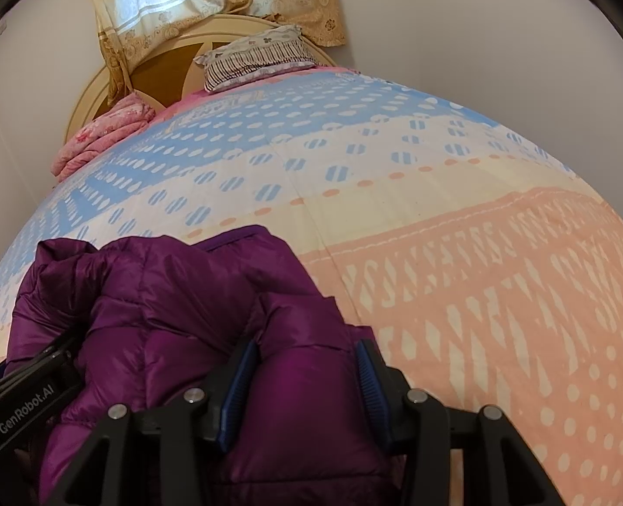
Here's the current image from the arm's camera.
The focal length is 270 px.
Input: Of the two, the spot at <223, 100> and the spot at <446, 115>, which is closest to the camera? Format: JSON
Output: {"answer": "spot at <446, 115>"}
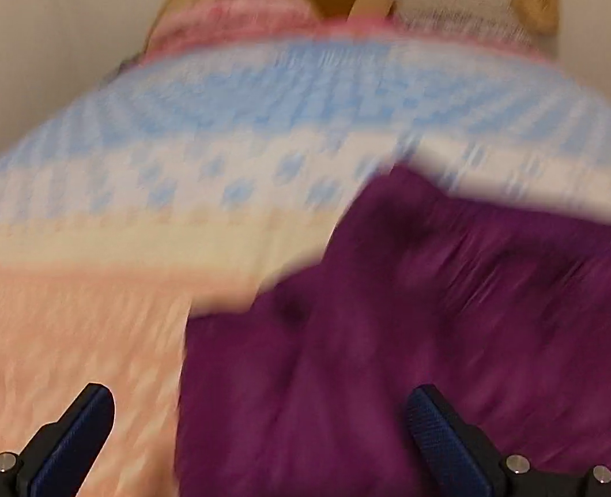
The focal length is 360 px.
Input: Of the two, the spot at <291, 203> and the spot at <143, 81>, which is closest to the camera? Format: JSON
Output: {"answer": "spot at <291, 203>"}
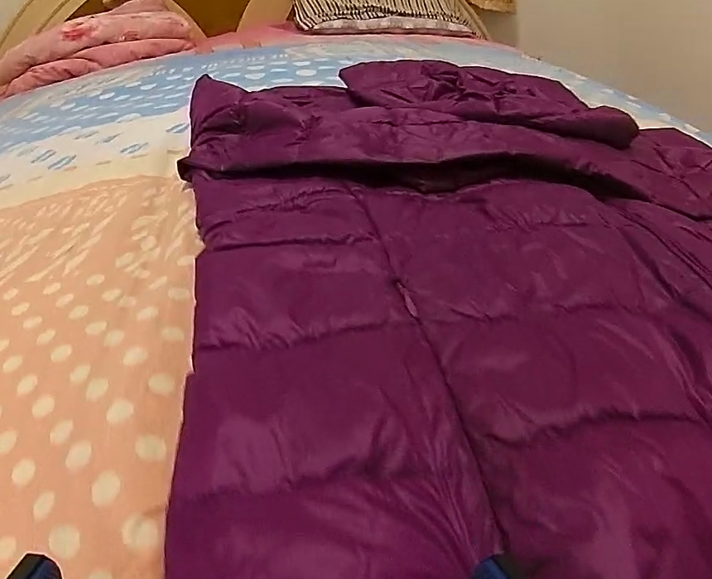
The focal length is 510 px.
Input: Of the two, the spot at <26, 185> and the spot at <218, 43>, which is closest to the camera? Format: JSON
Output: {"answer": "spot at <26, 185>"}
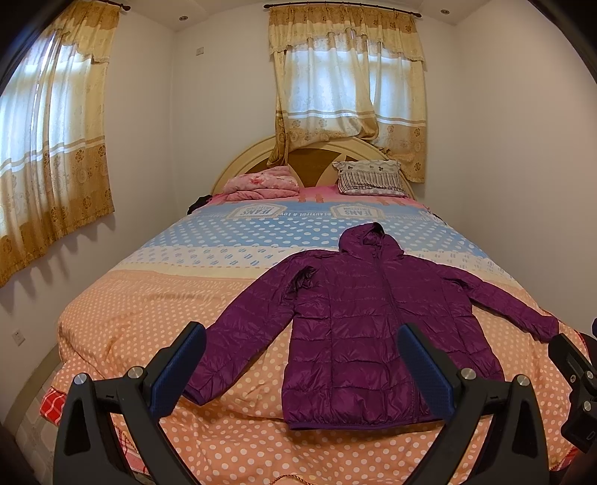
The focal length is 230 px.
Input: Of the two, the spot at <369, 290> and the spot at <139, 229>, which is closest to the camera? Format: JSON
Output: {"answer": "spot at <369, 290>"}
